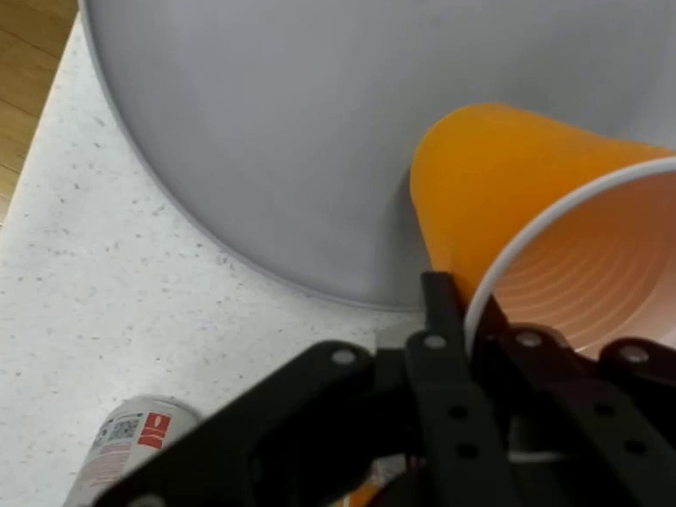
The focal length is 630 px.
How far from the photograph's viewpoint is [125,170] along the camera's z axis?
0.282 m

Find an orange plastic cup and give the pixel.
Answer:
[512,178]

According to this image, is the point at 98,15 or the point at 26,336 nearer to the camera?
the point at 98,15

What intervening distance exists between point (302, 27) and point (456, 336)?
0.170 m

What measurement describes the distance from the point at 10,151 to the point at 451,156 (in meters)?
1.154

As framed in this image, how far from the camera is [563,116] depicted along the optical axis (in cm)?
27.0

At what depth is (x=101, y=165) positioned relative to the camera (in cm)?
28.1

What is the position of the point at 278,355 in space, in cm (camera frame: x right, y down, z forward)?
(-3.0, 5.2, 32.3)

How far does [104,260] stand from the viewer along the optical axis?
300 millimetres

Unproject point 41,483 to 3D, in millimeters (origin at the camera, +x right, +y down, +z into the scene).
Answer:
(-167, 129, 358)

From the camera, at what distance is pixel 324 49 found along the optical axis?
0.846 ft

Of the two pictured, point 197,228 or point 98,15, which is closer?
point 98,15

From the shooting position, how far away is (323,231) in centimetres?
29.0

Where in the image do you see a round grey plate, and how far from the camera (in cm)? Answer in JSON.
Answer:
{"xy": [258, 89], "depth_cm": 26.4}

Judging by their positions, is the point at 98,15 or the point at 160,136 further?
the point at 160,136

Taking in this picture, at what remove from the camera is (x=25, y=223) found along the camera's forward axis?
292 mm

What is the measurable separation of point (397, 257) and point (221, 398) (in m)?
0.123

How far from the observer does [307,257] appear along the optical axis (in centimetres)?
29.1

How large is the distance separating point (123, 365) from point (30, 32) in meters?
0.954
